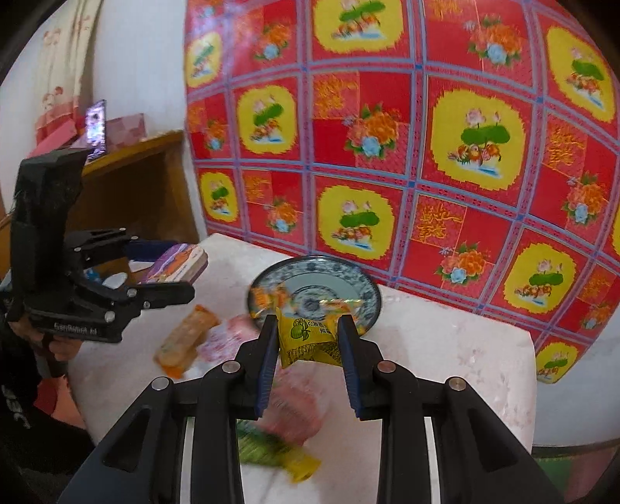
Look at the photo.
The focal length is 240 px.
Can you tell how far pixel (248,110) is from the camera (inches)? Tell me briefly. About 12.3 inches.
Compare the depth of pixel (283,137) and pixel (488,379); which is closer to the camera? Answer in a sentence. That's pixel (488,379).
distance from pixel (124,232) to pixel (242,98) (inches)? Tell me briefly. Looks like 10.6 inches.
